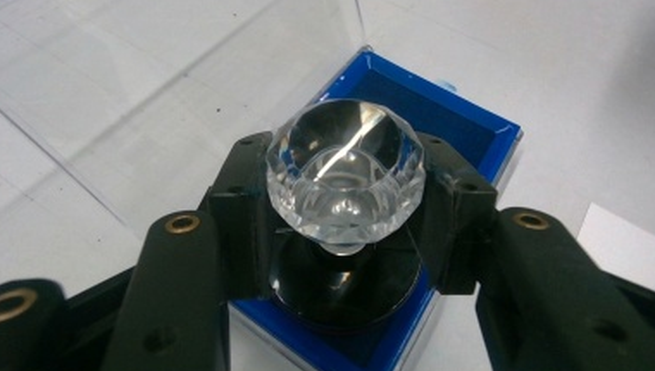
Figure out the depth difference between the spot at pixel (x=261, y=37) and the closer spot at pixel (x=300, y=342)
Tell me briefly.

Roughly 93 millimetres.

Of the spot at pixel (x=604, y=49) and the spot at pixel (x=423, y=94), which is a longer way from the camera? Tell me briefly.

The spot at pixel (x=604, y=49), it's more distant.

how far apart the spot at pixel (x=261, y=37) and the spot at pixel (x=543, y=28)
Tell me briefly.

About 173 millimetres.

Do you think the spot at pixel (x=290, y=316) or the spot at pixel (x=543, y=28) is closer to the camera? Tell me briefly.

The closer one is the spot at pixel (x=290, y=316).

